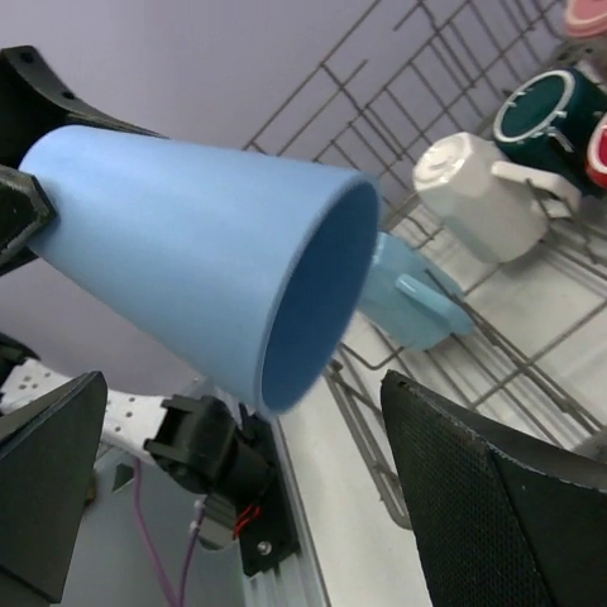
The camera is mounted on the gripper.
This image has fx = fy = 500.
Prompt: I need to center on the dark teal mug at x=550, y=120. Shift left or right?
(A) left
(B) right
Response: B

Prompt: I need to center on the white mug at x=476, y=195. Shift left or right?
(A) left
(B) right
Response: B

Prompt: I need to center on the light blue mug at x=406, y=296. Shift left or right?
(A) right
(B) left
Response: A

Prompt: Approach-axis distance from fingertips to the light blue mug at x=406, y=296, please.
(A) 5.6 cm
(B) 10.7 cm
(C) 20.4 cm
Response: C

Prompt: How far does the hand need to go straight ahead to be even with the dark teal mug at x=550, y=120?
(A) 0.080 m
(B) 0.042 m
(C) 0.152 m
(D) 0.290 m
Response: D

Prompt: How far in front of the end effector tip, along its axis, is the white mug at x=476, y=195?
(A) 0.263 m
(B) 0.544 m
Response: A

